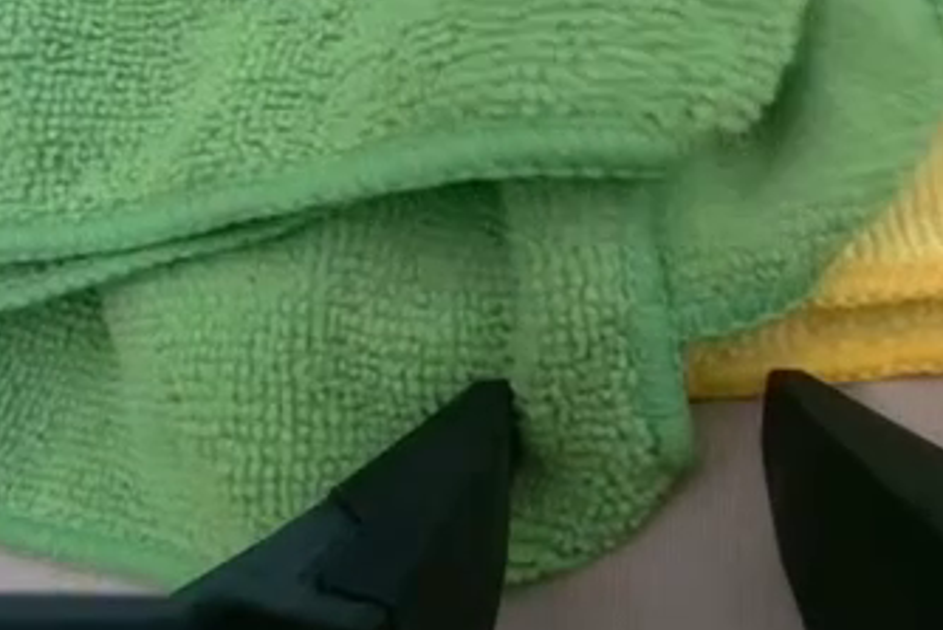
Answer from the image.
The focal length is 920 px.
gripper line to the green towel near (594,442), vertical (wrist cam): down by 0.6 cm
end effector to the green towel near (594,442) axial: 0.7 cm
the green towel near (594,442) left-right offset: left by 0.6 cm
